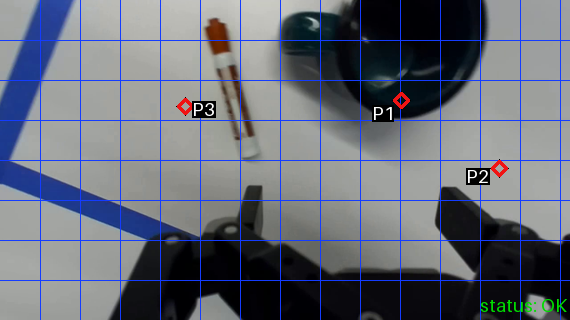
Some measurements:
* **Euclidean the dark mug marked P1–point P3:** 18.0 cm
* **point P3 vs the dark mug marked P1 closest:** the dark mug marked P1
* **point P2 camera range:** 33.6 cm
